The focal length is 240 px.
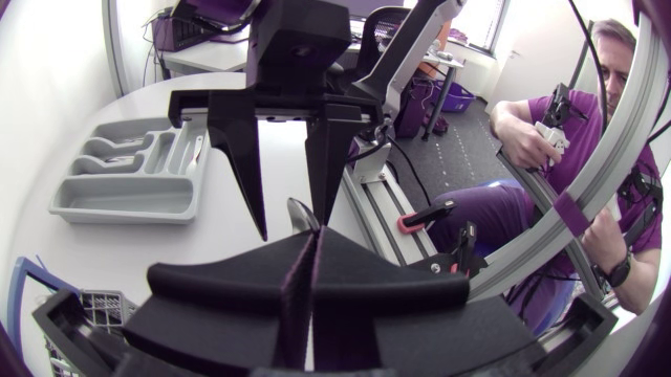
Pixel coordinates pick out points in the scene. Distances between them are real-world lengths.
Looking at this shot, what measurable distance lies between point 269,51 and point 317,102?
0.051m

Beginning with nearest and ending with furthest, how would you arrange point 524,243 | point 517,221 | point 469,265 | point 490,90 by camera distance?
point 524,243, point 469,265, point 517,221, point 490,90

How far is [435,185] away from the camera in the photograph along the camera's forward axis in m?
1.529

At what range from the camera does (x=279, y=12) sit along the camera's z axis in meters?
0.100

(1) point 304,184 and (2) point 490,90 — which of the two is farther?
(2) point 490,90

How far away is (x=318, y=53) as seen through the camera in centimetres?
12.5

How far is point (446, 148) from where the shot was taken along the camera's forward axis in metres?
1.889

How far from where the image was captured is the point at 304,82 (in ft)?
0.484

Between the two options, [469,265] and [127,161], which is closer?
[469,265]

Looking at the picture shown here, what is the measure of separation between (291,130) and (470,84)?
3468mm

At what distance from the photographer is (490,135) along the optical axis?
2261mm

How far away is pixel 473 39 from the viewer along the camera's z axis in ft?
8.533

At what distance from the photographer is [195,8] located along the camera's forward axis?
0.420 feet

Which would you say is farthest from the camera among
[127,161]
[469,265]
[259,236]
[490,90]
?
[490,90]

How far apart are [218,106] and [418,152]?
1.837 metres

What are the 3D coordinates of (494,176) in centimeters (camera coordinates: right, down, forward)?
(148.0, 5.1, 170.9)

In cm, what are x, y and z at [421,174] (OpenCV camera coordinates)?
(68.6, 2.6, 159.8)

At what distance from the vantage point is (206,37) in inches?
42.40

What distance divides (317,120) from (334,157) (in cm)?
3.1

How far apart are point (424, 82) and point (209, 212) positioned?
1.567m

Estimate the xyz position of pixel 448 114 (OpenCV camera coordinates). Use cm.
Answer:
(139.4, -63.9, 240.2)

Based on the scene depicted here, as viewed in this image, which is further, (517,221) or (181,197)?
(517,221)

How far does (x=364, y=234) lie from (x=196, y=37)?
1314 millimetres
